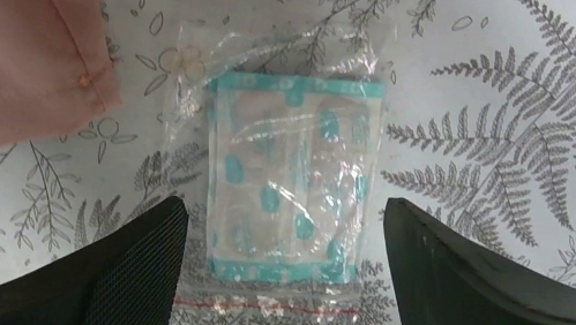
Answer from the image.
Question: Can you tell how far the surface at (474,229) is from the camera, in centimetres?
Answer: 22.4 centimetres

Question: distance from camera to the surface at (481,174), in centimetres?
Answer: 21.7 centimetres

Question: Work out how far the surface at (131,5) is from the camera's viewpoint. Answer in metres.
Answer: 0.183 metres

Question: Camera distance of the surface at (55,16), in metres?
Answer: 0.163 metres

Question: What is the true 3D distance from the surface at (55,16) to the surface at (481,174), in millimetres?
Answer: 178 millimetres

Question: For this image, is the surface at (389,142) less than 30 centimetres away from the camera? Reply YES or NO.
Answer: YES

